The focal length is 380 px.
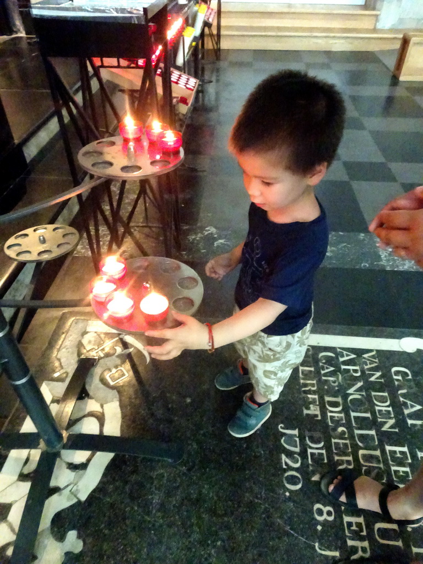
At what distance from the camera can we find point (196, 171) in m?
2.95

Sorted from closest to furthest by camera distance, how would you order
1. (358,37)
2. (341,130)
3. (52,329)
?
1. (341,130)
2. (52,329)
3. (358,37)

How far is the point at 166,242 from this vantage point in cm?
175

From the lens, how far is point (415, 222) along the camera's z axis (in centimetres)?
71

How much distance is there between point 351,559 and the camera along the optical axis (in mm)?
1078

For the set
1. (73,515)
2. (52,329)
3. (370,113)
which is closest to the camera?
(73,515)

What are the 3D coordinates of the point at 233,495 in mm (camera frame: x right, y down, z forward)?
(68, 671, 1197)

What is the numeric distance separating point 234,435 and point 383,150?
9.35ft

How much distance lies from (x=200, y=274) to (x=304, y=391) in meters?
0.85

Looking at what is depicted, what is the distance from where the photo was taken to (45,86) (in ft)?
10.0

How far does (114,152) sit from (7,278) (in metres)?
0.84

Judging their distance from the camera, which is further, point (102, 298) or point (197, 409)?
point (197, 409)

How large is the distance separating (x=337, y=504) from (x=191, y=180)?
2.26m

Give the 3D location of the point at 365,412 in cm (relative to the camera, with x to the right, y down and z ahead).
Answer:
(57, 48, 140)

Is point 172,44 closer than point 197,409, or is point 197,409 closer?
point 197,409

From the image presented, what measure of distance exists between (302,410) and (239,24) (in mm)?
6365

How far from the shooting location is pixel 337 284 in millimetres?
1999

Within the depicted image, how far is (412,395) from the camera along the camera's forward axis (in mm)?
1460

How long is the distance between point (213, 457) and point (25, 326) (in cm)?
104

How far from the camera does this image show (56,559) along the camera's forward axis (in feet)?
3.53

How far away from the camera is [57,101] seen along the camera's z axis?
1412 mm

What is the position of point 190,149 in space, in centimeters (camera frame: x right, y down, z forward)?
(-18, -112, 322)

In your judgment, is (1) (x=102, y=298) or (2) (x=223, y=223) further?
(2) (x=223, y=223)
